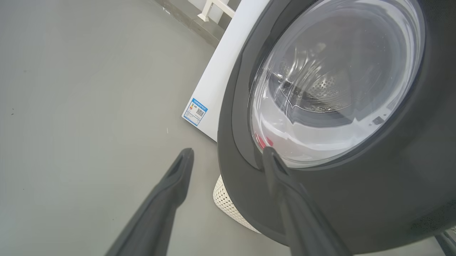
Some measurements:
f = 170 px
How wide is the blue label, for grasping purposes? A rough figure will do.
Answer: ~76 millimeters
